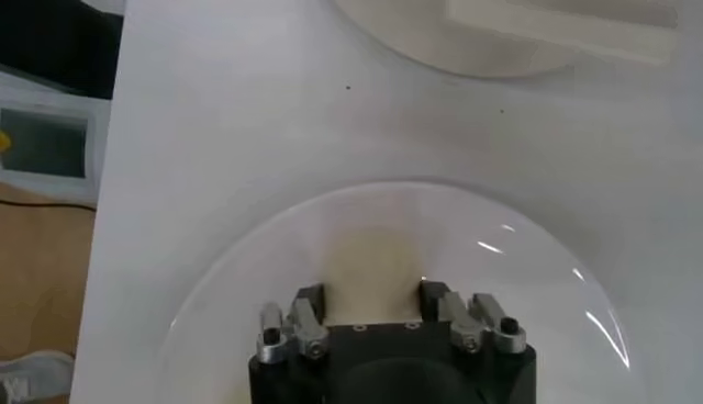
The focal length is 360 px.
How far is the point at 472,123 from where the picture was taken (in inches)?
10.08

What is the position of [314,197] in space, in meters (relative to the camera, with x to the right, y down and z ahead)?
(-0.027, -0.008, 0.246)

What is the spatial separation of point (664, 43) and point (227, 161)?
0.746ft

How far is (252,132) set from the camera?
244 mm

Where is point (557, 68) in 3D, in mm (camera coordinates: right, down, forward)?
(148, -102, 262)

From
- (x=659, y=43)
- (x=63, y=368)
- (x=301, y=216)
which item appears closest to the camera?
(x=659, y=43)

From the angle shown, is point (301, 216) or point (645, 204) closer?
point (301, 216)

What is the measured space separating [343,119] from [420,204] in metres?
0.08

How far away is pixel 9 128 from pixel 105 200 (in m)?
0.70

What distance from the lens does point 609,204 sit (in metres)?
0.26

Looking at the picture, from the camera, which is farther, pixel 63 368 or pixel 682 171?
pixel 63 368

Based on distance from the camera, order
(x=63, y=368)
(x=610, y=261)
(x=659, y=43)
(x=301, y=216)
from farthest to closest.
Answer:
1. (x=63, y=368)
2. (x=610, y=261)
3. (x=301, y=216)
4. (x=659, y=43)

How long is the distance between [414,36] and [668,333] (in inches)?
11.03

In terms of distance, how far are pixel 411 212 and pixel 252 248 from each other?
10.2cm

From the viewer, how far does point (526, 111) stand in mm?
259

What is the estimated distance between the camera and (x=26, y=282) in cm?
91.3

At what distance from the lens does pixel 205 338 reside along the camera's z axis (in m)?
0.22

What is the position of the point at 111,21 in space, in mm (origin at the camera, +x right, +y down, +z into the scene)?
(-474, -366, 698)

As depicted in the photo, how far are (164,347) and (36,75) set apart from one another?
67.2 cm

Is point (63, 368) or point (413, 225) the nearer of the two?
point (413, 225)

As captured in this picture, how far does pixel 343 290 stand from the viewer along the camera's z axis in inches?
9.01

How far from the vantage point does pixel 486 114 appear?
0.26 meters

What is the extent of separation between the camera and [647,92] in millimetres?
266
